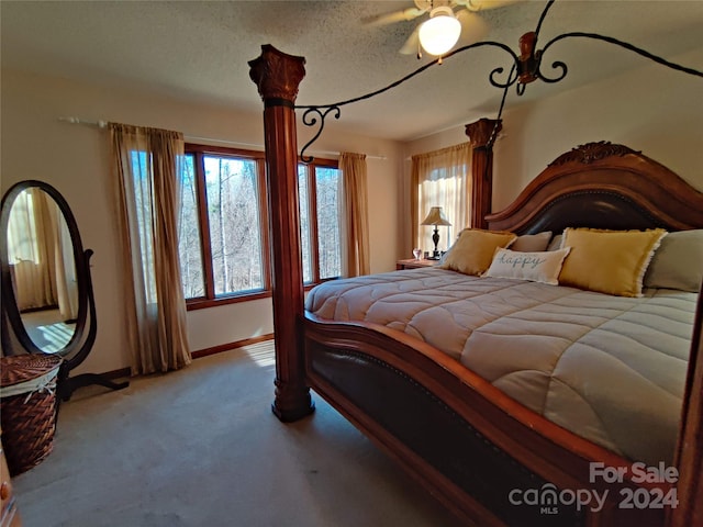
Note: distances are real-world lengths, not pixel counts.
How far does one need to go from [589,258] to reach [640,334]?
3.50 feet

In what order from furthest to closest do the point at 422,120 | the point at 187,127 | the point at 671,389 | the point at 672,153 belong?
the point at 422,120
the point at 187,127
the point at 672,153
the point at 671,389

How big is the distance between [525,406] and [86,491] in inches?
82.7

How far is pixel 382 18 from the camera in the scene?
5.92 feet

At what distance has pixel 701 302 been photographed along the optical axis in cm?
54

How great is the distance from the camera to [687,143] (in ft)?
7.60

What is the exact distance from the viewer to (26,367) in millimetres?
1938

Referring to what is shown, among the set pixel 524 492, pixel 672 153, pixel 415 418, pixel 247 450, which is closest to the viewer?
pixel 524 492

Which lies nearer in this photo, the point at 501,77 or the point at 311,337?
the point at 311,337

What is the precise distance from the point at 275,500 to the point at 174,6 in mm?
2582

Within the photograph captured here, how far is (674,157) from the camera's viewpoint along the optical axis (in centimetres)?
237

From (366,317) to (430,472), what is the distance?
738mm

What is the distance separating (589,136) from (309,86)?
2500 millimetres

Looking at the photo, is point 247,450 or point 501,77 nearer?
point 247,450

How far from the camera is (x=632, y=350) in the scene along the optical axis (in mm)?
930

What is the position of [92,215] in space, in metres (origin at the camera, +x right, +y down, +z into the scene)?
(-2.20, -0.41, 2.69)

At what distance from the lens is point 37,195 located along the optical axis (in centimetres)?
244

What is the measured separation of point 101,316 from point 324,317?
7.06ft

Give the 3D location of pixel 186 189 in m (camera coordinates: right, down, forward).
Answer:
(-1.64, -0.73, 3.13)

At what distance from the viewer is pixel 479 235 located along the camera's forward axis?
278 cm

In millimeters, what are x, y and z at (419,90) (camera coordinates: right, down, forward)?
(601, -1538, 2812)

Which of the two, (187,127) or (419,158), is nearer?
(187,127)

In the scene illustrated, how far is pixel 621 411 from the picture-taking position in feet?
2.63
